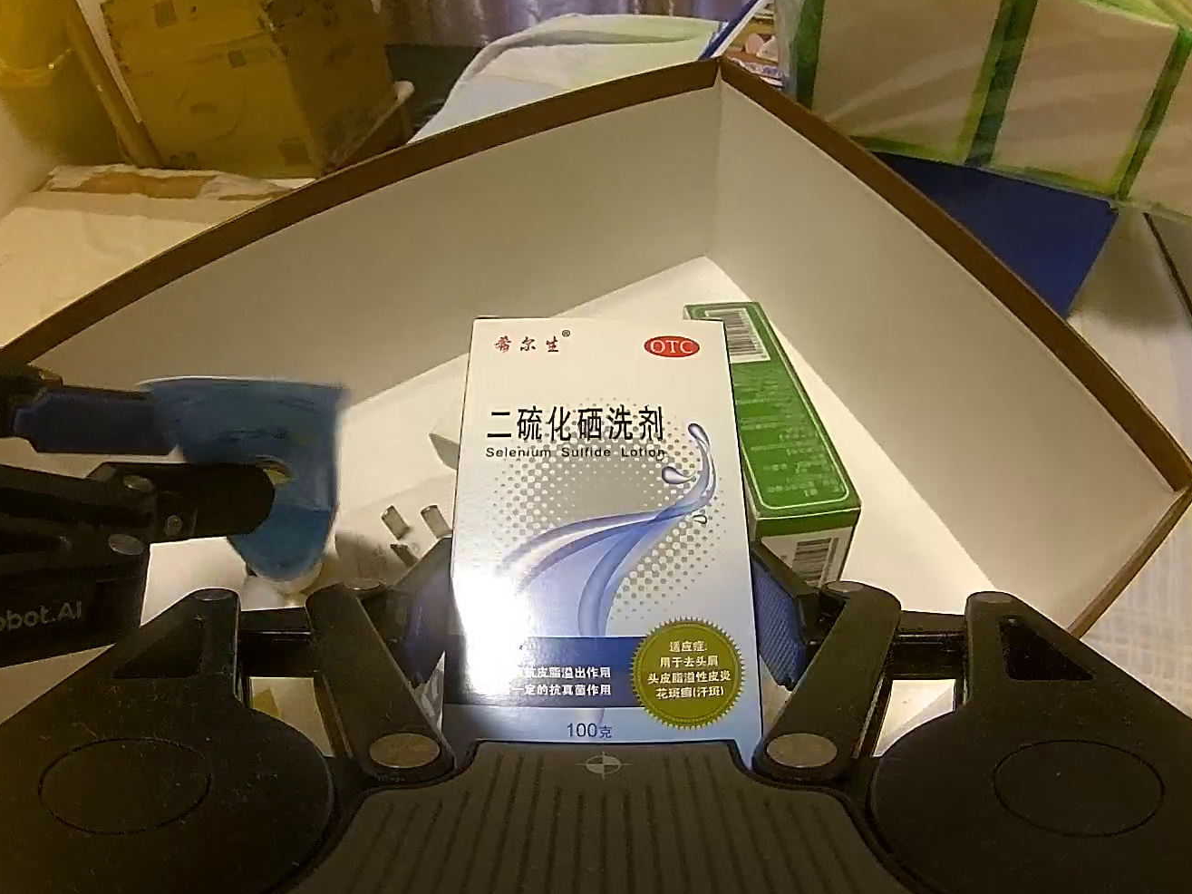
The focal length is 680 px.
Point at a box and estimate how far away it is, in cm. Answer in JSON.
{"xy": [601, 540], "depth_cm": 12.3}
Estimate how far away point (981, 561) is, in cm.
23.6
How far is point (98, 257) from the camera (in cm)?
84.3
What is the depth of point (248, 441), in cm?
15.8
